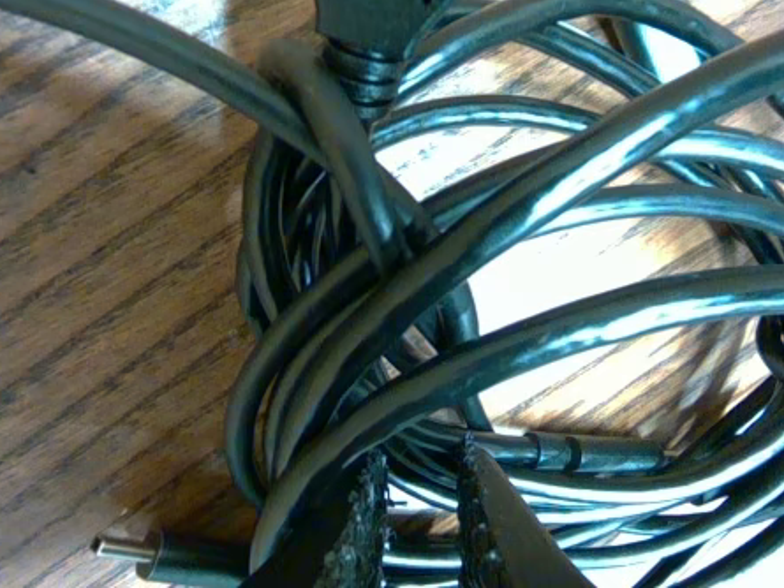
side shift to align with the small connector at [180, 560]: left: 4 cm
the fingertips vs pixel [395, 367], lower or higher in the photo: lower
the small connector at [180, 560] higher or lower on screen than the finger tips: lower
